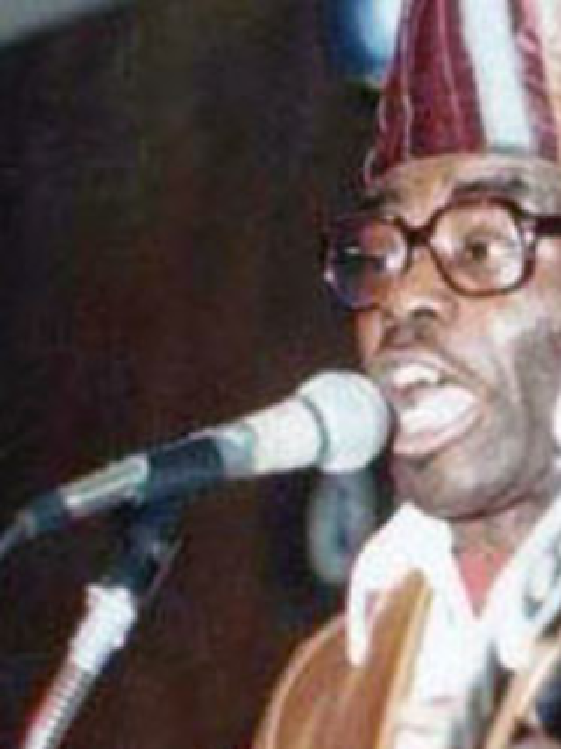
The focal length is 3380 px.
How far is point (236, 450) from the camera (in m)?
1.431
